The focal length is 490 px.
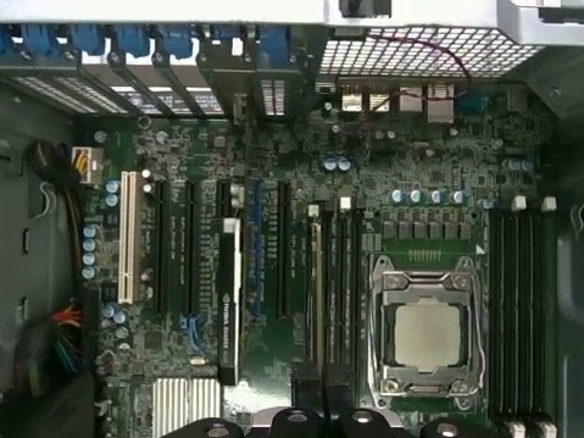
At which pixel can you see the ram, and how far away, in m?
[318,289], 0.325 m

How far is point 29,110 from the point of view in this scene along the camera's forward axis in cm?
26.5

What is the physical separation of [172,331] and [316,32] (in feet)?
0.702

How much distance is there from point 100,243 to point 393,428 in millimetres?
261

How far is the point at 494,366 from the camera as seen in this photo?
0.329 m

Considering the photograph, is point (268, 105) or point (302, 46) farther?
point (268, 105)

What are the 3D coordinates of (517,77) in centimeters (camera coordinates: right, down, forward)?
(13.6, -8.6, 28.8)

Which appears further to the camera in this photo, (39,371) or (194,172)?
(194,172)

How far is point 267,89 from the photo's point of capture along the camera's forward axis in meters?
0.252

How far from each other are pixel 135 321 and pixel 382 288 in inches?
6.58

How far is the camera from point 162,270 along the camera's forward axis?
0.324 m

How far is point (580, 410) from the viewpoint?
312 millimetres

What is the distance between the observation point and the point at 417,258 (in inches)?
12.98

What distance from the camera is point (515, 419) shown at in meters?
0.323

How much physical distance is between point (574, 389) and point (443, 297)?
10.3 centimetres

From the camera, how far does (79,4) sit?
174 millimetres

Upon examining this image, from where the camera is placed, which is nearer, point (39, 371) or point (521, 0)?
point (39, 371)

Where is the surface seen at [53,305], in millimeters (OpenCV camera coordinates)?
(-147, 53, 297)

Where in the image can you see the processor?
(428, 334)
